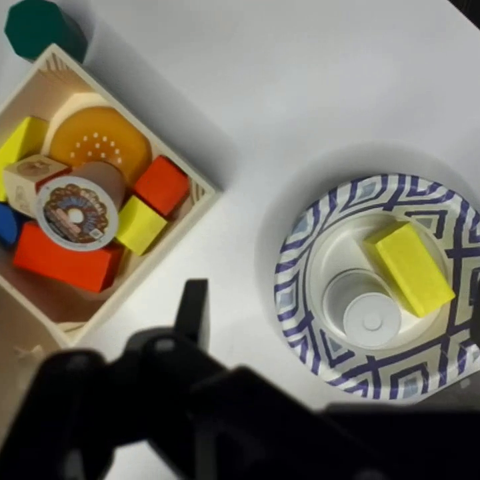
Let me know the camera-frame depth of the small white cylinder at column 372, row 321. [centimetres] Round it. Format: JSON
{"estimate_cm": 31}

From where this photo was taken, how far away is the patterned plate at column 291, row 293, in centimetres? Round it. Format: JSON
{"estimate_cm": 32}

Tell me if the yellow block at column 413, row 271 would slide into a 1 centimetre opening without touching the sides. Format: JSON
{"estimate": false}

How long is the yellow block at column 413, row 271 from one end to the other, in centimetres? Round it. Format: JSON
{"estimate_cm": 6}

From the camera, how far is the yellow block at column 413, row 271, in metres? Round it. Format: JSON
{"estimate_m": 0.32}

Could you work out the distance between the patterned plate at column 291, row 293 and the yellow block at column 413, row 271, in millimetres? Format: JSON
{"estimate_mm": 81}

